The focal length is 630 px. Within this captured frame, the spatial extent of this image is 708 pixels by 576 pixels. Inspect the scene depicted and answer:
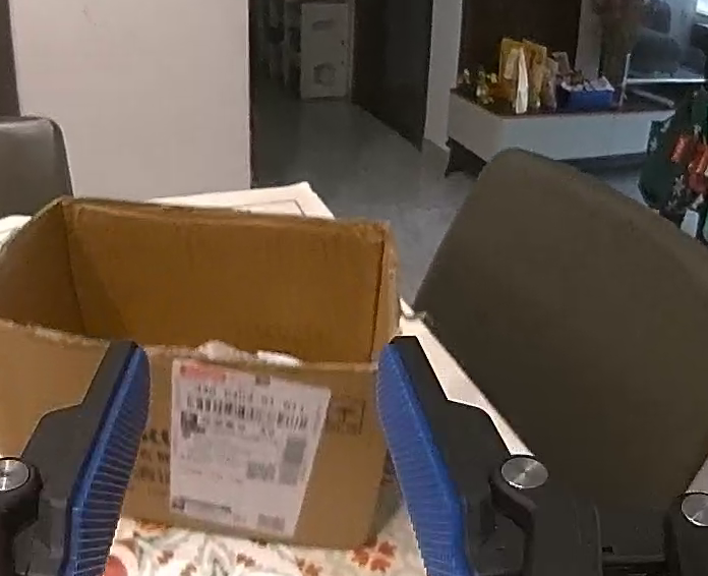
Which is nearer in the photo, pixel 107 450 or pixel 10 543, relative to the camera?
pixel 10 543

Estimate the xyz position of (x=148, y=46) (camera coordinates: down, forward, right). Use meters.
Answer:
(-0.575, 1.367, -0.489)

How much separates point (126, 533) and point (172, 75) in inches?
51.49

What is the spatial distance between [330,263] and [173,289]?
0.113 metres

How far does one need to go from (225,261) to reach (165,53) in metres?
1.180

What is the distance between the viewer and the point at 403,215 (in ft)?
8.017

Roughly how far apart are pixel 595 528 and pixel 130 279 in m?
0.401

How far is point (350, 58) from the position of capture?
359.6cm

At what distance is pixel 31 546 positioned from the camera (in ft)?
0.222

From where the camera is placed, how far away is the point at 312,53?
350.9 centimetres

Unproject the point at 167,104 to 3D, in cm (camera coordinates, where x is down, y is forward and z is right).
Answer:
(-45.3, 146.3, -46.1)

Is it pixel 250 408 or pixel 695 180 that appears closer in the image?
pixel 250 408

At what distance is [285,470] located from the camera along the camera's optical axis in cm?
31.6

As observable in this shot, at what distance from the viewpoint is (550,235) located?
0.552 meters

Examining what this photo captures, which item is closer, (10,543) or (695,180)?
(10,543)

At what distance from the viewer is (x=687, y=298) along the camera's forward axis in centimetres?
42.5

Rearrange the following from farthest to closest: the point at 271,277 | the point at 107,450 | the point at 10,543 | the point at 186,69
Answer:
1. the point at 186,69
2. the point at 271,277
3. the point at 107,450
4. the point at 10,543

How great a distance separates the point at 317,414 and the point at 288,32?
142.14 inches

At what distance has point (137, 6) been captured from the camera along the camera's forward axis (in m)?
1.306

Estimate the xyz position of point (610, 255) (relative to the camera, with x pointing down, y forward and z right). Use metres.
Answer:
(-0.020, 0.495, 0.216)

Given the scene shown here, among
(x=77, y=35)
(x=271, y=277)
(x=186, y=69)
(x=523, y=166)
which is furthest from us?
(x=186, y=69)

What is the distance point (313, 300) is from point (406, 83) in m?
2.911

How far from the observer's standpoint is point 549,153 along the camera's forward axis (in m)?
2.466
